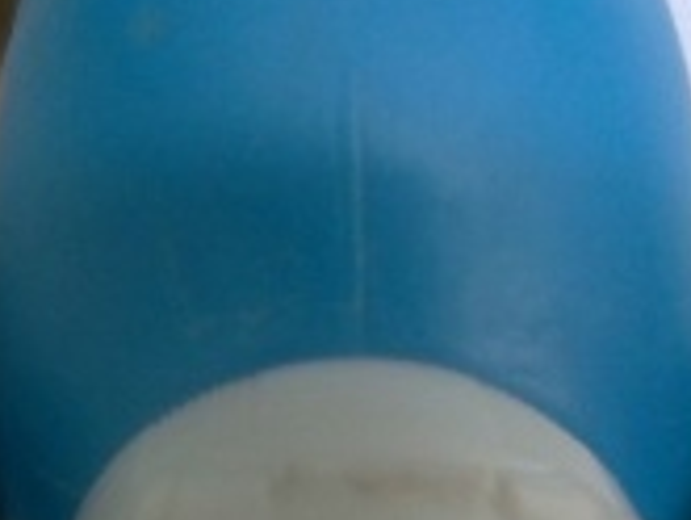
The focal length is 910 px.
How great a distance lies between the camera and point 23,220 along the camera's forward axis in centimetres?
7.1

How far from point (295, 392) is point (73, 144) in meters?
0.026

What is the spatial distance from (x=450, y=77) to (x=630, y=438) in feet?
0.101

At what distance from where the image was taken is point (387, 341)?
0.218 feet

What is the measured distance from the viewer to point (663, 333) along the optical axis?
7.7 centimetres

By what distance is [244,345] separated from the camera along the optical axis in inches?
2.60

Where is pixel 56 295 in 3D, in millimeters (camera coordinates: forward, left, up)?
(69, 23, -3)

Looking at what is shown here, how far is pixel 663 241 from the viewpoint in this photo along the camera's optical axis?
0.077 m

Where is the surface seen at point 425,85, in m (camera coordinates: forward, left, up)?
(0.068, -0.006, 0.013)

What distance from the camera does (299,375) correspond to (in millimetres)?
65

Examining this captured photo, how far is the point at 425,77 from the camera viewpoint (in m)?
0.069

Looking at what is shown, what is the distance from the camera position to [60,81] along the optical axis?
0.071 meters

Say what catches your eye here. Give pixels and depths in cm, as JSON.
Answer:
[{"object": "bottle", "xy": [345, 132], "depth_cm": 6.7}]
